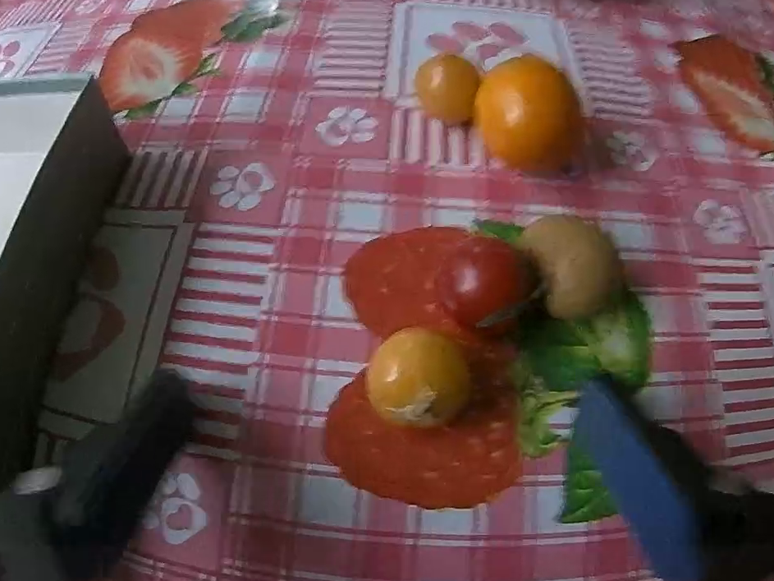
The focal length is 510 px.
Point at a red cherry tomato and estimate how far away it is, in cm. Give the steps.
Pixel: (485, 285)
Edge pixels: (460, 324), (508, 244)
Apparent size = √((508 − 460)² + (324 − 244)²) = 93 px
True size ≈ 2.1 cm
Distance = focal length × true size / apparent size = 510 × 2.1 / 93 = 11.5 cm
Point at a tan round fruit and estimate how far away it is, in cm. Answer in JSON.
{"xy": [417, 377], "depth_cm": 9.9}
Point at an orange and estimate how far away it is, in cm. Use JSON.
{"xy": [526, 103], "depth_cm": 13.0}
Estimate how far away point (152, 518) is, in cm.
9.7
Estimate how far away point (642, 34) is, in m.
0.199
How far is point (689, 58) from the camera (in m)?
0.191
